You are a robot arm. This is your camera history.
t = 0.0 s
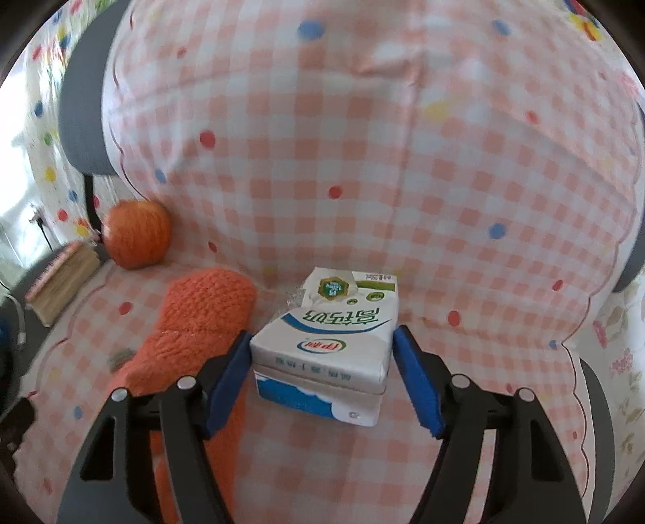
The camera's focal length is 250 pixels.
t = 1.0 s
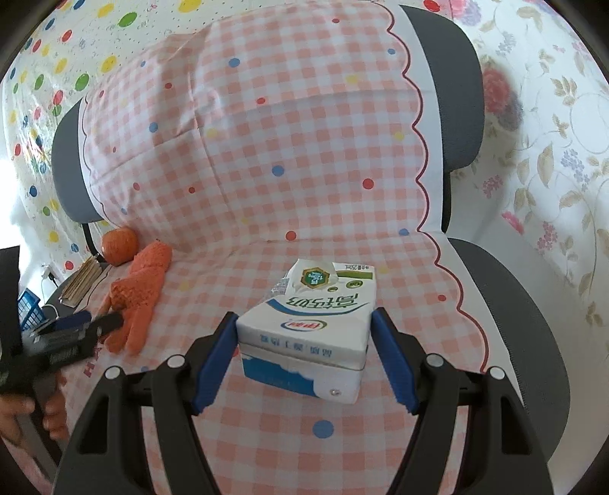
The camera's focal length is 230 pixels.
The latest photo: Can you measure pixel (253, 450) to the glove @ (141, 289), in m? Best guess: 0.212 m.
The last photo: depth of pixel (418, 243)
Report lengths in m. That's 0.283 m.
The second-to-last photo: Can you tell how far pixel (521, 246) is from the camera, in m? I'd estimate 0.156 m.
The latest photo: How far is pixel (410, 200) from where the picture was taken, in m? About 0.286 m.
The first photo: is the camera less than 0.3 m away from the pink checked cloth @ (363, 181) Yep.
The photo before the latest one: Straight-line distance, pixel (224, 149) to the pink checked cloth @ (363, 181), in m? I get 0.097 m.
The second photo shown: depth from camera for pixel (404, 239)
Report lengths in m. 0.293 m from the camera.
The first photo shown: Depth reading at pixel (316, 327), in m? Its depth is about 0.122 m.
